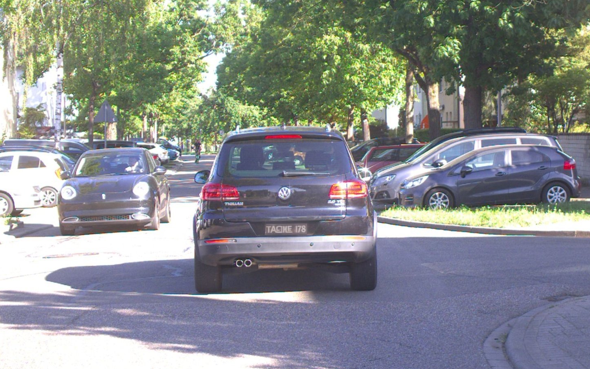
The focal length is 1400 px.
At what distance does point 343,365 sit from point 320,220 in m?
3.33

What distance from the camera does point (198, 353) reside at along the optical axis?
1027cm

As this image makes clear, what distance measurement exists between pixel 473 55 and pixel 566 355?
27365 mm

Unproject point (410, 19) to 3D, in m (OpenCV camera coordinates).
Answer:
(3.02, -4.27, 36.50)

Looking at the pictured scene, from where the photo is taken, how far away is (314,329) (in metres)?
11.6

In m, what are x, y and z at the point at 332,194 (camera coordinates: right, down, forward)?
(0.35, 0.09, 13.05)

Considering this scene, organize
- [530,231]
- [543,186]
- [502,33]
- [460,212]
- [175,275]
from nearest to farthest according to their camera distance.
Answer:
[175,275] < [530,231] < [460,212] < [543,186] < [502,33]

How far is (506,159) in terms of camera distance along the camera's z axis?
30.5 metres

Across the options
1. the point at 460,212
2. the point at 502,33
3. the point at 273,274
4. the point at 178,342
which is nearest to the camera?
the point at 178,342

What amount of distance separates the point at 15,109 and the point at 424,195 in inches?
1995

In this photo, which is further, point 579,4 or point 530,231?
point 579,4

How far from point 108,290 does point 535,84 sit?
33.9 metres

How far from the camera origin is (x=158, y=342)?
1080 centimetres

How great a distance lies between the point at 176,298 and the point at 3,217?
52.1ft

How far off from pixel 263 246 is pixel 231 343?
7.30ft

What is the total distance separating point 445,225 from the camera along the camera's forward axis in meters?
26.0

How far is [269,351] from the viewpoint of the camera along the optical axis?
10363 millimetres

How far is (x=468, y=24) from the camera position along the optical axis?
35.9 metres

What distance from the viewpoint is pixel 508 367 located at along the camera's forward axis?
9.78 meters

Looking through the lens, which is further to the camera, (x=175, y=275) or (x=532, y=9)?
(x=532, y=9)

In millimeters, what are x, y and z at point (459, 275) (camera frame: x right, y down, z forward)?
(1842, 1009, 15721)

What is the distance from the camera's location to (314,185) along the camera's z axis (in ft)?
43.0

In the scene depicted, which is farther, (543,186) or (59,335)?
(543,186)
